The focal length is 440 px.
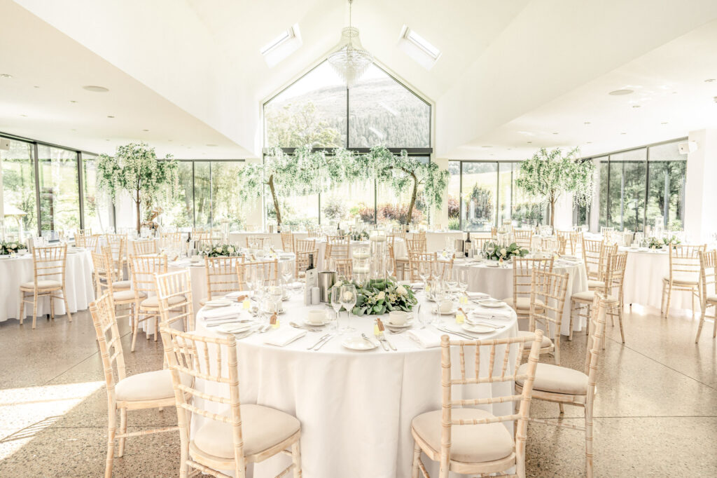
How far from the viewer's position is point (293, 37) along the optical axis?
11.3 meters

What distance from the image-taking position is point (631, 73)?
5137 millimetres

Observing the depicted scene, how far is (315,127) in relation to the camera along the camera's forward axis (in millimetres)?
13594

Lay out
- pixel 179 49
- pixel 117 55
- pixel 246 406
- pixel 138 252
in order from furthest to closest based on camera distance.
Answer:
pixel 138 252 > pixel 179 49 > pixel 117 55 > pixel 246 406

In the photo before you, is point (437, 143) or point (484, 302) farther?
point (437, 143)

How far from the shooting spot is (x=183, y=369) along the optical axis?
82.3 inches

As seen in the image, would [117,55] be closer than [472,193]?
Yes

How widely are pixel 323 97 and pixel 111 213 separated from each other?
297 inches

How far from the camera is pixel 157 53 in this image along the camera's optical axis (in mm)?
5918

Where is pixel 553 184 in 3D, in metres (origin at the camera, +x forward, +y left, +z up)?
(10.27, -4.52, 1.26)

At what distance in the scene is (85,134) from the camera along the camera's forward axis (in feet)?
30.4

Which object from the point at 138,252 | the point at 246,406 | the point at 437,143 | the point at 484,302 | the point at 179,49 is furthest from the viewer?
the point at 437,143

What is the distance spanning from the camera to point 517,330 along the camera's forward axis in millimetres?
2938

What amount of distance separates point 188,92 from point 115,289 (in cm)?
326

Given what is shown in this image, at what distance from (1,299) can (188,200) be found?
793 centimetres

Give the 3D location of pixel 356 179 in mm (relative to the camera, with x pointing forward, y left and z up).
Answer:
(13094, 72, 1770)

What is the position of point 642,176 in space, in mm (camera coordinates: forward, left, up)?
(10859, -6964, 1537)

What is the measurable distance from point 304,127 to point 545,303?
1068 centimetres

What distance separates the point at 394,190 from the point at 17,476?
11184 millimetres

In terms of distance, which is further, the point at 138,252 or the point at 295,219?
the point at 295,219

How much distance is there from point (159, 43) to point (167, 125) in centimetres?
242

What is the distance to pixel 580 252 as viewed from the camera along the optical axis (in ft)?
36.2

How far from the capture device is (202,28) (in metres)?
7.87
